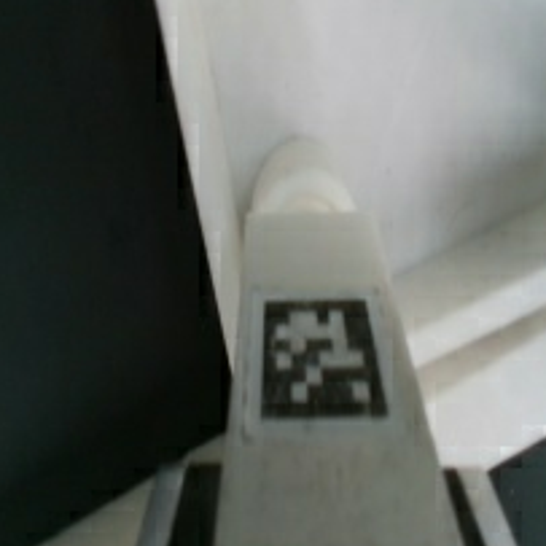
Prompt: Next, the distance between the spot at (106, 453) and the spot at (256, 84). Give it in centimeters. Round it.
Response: About 10 centimeters.

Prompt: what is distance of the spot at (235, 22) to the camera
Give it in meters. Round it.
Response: About 0.13 meters.

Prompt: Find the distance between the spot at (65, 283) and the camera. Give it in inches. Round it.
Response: About 6 inches.

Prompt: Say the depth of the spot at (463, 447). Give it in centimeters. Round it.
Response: About 13 centimeters.

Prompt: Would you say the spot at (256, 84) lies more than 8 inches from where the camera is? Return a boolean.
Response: False

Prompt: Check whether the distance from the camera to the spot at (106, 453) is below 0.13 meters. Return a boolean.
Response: False

